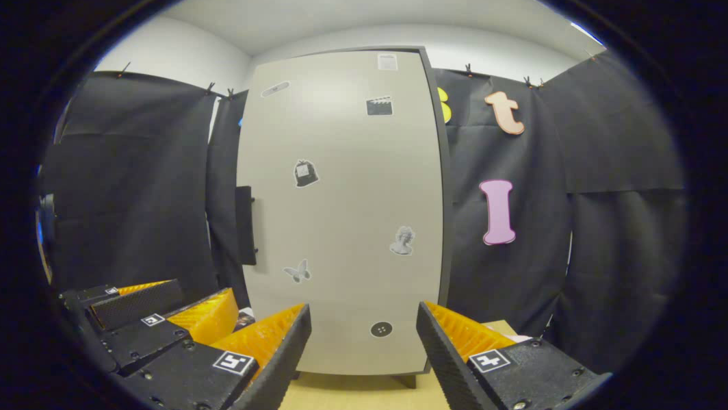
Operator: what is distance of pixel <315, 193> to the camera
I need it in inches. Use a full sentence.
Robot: The camera sees pixel <315, 193> at a depth of 14.2 in.
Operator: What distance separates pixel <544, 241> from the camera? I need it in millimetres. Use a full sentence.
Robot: Measured from the camera, pixel <544, 241> is 746 mm away.
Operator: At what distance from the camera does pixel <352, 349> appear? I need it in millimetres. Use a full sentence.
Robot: Measured from the camera, pixel <352, 349> is 340 mm away.
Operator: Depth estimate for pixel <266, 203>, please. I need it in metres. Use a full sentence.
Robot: Pixel <266, 203> has a depth from the camera of 0.360 m.
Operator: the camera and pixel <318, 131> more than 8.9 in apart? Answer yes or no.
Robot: Yes.
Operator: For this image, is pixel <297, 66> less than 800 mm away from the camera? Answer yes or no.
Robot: Yes.
